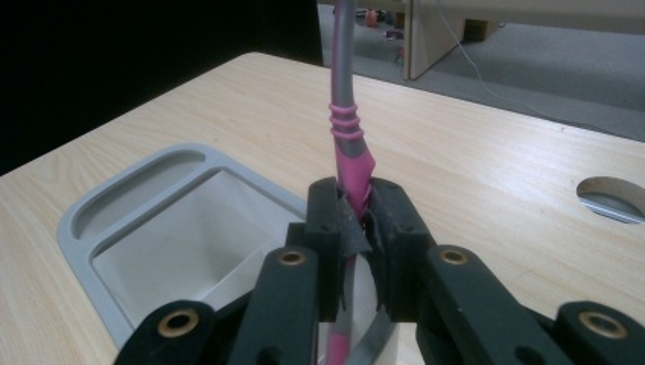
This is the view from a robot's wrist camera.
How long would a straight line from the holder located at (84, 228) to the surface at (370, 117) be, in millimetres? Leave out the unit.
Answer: 298
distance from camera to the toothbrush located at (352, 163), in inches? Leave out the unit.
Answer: 3.6
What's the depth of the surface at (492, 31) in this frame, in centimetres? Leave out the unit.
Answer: 193.4
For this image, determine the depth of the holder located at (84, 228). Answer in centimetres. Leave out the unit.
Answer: 14.8
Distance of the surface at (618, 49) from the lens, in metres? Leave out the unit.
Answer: 1.633
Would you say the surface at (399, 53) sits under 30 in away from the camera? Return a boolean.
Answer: false
